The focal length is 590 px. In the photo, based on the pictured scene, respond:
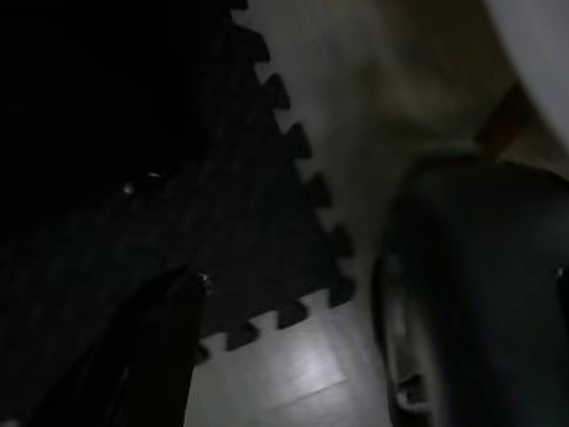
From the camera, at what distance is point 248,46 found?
0.579 meters

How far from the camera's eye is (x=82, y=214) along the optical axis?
0.573 m

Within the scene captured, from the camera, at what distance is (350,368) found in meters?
0.584

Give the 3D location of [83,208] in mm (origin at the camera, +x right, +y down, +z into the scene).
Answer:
(-189, -5, 572)

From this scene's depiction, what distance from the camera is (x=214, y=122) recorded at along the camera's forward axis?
0.576 meters

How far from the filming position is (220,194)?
57.4 centimetres

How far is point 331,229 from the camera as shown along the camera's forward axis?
579mm

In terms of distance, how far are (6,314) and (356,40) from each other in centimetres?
43.7

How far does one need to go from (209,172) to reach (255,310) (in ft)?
0.462

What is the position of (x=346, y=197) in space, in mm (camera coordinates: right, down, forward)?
(62, -16, 582)

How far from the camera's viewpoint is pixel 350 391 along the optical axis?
0.589m

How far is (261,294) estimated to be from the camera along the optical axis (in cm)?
57.5

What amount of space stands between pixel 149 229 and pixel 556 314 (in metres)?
0.498

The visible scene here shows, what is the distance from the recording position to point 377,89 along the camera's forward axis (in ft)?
1.927

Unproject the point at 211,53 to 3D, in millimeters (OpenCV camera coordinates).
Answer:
(-71, -156, 583)

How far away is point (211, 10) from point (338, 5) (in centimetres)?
12.8

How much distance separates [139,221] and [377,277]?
239 mm

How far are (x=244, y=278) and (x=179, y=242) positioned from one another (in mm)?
71
